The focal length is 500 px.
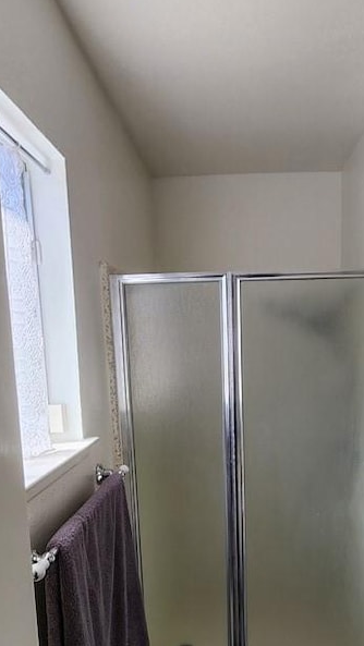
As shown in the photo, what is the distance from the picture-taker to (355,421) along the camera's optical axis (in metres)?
1.71

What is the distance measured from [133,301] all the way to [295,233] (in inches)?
48.6

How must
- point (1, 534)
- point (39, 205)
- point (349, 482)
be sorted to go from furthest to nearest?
1. point (349, 482)
2. point (39, 205)
3. point (1, 534)

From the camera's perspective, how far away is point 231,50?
1598mm

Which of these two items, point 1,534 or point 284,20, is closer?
point 1,534

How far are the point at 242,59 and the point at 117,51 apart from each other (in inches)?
14.4

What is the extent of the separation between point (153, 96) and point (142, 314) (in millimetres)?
731

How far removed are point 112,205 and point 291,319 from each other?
0.74 metres

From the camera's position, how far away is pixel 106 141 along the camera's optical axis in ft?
6.05

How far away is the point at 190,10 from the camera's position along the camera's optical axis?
4.68 feet

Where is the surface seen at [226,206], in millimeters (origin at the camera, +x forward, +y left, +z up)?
(2735, -242, 575)

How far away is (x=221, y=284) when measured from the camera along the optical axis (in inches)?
70.4

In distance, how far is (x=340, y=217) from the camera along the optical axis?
8.79 ft

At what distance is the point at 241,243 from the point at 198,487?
1.40 m

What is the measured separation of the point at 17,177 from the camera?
4.28ft

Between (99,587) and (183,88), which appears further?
(183,88)

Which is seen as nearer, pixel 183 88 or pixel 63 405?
pixel 63 405

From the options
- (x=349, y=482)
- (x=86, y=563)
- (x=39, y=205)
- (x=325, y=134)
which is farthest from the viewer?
(x=325, y=134)

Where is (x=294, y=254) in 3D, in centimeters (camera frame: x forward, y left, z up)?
(271, -61, 34)

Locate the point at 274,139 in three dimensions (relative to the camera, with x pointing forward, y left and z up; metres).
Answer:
(2.28, -0.40, 0.75)

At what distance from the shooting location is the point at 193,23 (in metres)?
1.48

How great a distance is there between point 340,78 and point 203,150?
77 cm

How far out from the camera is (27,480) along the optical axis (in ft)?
3.17
